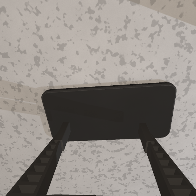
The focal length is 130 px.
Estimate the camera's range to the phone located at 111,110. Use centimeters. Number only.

16.2

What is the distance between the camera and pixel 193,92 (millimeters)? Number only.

156

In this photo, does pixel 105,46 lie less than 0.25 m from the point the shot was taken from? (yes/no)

yes

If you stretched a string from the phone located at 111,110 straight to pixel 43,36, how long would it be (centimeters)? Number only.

11.0

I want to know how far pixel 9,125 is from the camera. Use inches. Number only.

7.5

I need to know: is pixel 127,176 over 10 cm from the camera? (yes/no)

yes

